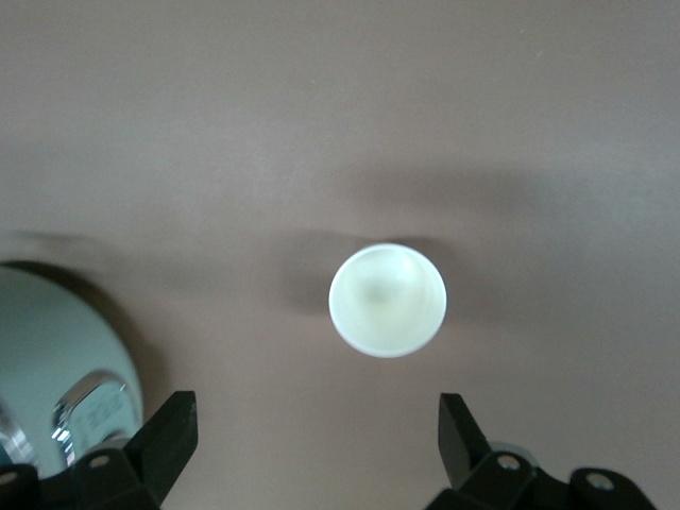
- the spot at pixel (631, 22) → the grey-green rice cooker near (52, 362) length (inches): 19.4
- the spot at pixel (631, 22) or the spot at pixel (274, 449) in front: spot at pixel (631, 22)
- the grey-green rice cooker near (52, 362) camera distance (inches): 11.3
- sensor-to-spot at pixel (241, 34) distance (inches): 12.7
